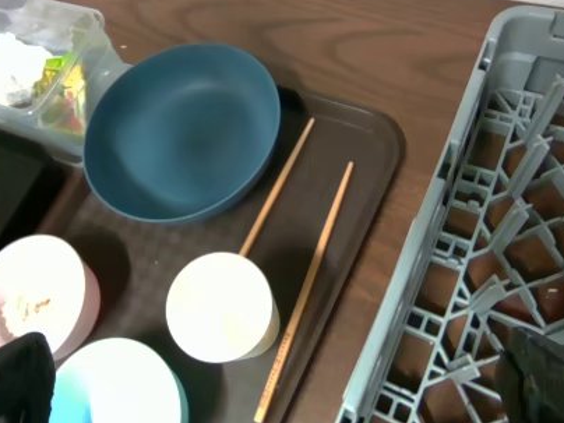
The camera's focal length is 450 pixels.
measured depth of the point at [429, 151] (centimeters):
42.3
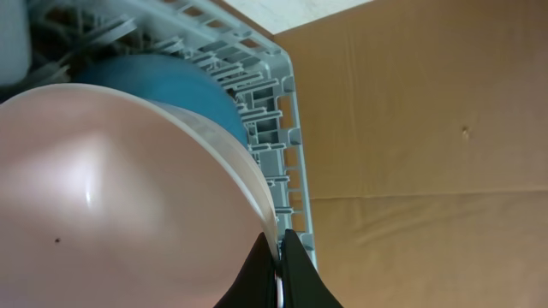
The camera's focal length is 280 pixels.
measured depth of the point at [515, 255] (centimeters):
47.1
